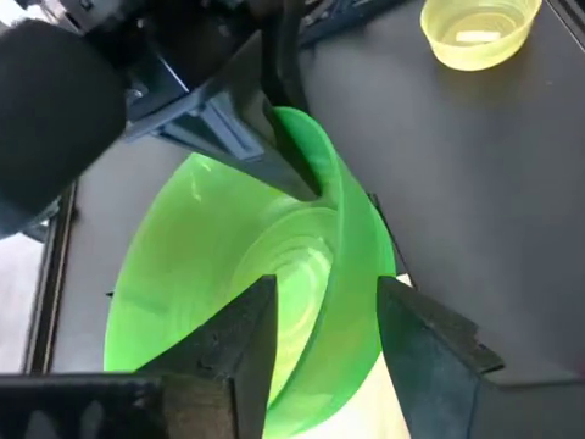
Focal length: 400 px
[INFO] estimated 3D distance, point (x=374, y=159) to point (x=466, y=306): 184 mm
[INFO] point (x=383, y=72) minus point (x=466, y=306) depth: 143 mm
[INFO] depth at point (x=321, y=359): 98 mm
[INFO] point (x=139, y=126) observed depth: 129 mm
